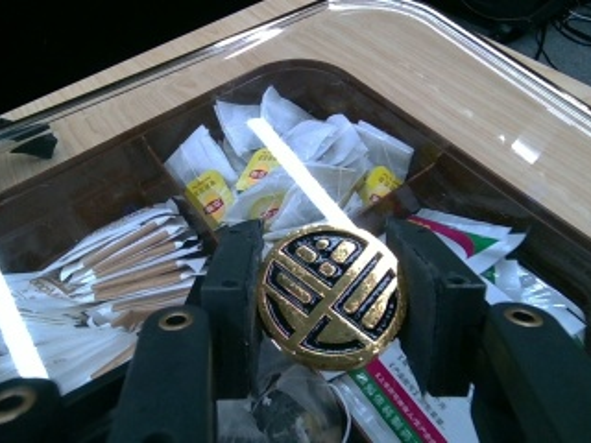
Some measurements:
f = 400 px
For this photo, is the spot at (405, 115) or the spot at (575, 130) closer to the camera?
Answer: The spot at (405, 115).
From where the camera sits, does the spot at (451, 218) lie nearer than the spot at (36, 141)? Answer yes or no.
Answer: Yes.
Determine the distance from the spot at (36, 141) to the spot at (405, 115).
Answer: 27.9 centimeters.
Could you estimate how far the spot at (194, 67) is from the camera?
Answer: 38.0 centimeters.
